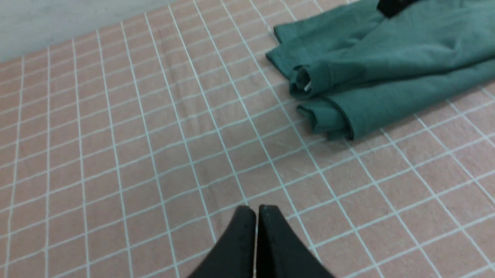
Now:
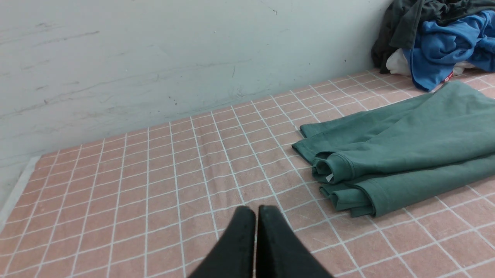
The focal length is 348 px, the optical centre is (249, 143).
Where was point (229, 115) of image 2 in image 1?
[190, 11]
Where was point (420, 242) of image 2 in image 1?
[396, 168]
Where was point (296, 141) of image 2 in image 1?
[269, 49]
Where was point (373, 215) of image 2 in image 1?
[351, 139]
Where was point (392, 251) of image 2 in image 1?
[369, 179]
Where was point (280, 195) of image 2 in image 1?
[255, 119]
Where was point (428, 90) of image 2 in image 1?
out of view
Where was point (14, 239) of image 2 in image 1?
out of view
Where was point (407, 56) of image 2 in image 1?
out of view
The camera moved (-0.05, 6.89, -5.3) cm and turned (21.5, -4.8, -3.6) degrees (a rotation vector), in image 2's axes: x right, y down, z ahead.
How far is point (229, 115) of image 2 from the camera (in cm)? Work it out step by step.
Match in image 1: (190, 11)
Lens distortion: small
Corrected for the turn = (190, 11) rotated by (-21.5, 4.8, 3.6) degrees = (227, 146)
Parallax in y = 146 - 115 = 31 px
Pixels from centre = 146 - 143 = 3 px
Depth = (focal length * move down - pixels from centre * move ahead) / parallax = (348 * 6.89 - 3 * (-5.3)) / 31 = (2397.72 - (-15.9)) / 31 = 2413.62 / 31 = 77.9 cm
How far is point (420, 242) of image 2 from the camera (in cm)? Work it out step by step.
Match in image 1: (396, 168)
Lens distortion: small
Corrected for the turn = (396, 168) rotated by (-21.5, 4.8, 3.6) degrees = (445, 327)
Parallax in y = 327 - 242 = 85 px
Pixels from centre = 327 - 143 = 184 px
Depth = (focal length * move down - pixels from centre * move ahead) / parallax = (348 * 6.89 - 184 * (-5.3)) / 85 = (2397.72 - (-975.2)) / 85 = 3372.92 / 85 = 39.7 cm
